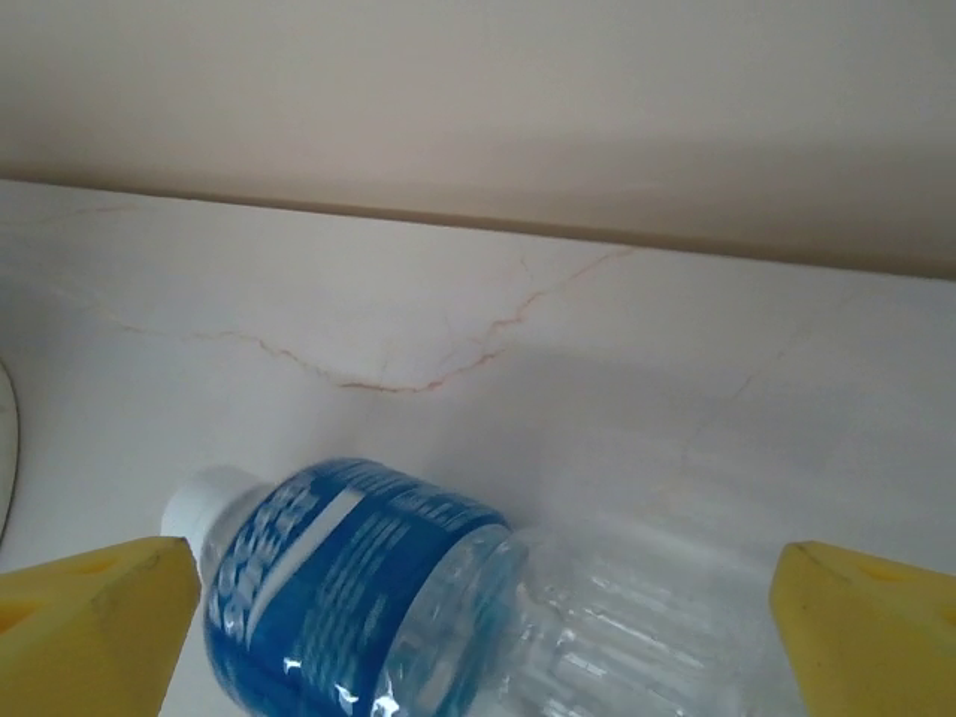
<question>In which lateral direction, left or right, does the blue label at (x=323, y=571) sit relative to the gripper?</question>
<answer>I'm going with left.</answer>
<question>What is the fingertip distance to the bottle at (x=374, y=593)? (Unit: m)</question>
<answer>Around 0.028 m, I'd say.</answer>
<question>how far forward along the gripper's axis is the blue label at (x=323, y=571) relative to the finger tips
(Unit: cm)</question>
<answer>The blue label at (x=323, y=571) is 1.5 cm ahead.</answer>
